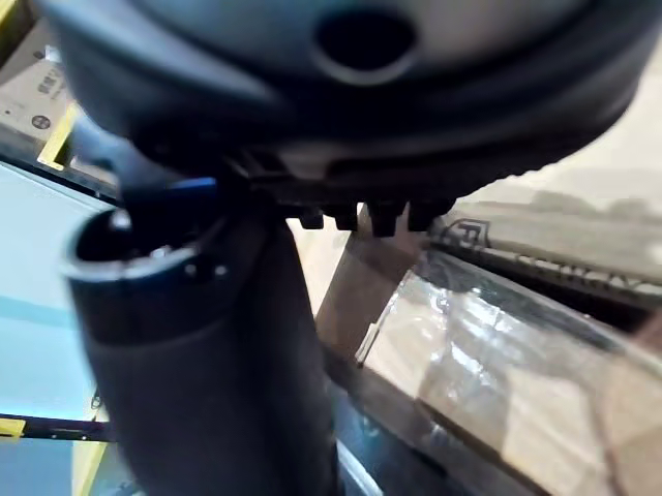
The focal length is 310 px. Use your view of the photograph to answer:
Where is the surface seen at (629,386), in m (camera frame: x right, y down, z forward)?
(0.085, 0.039, 0.090)

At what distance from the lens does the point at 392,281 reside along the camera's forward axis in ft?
0.539

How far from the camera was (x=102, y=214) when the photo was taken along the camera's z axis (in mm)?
54

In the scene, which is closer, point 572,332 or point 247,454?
point 247,454

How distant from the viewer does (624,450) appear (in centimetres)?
8.5

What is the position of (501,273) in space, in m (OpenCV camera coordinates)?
(0.067, 0.009, 0.129)

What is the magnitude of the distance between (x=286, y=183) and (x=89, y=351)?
45 millimetres

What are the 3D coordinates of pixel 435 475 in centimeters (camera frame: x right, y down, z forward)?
(3.6, 8.2, 11.4)

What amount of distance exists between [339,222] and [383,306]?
57mm

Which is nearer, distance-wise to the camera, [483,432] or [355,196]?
[355,196]

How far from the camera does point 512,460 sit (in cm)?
10.3

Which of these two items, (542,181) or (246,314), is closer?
(246,314)

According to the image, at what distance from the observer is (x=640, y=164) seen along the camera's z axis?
0.328 ft

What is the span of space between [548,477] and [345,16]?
131 millimetres

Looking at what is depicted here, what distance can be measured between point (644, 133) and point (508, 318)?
76mm

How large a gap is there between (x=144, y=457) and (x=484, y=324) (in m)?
0.116

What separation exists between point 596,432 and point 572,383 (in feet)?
0.046

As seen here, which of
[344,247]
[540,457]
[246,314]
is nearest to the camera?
[246,314]

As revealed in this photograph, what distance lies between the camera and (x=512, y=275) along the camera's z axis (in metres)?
0.123

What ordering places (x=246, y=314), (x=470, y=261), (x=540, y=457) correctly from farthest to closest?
(x=470, y=261)
(x=540, y=457)
(x=246, y=314)

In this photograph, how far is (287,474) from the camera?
70 millimetres

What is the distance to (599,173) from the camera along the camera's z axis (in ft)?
0.354

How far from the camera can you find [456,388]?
0.404 feet
